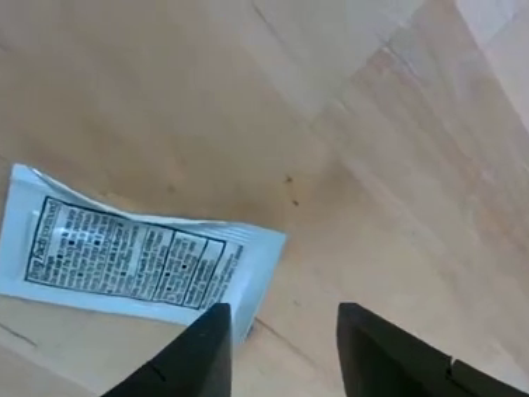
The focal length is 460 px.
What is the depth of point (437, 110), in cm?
11.7
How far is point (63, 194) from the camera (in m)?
0.102
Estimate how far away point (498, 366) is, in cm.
17.2
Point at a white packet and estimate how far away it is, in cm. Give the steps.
Position in the image: (90, 257)
Edge pixels: (2, 227), (265, 293)
Span in pixels = sqrt((265 - 2)**2 + (293 - 227)**2) = 271 px
Physical span ~ 6.6 cm
Distance = focal length * physical span / span in pixels = 460 * 6.6 / 271 = 11.2 cm
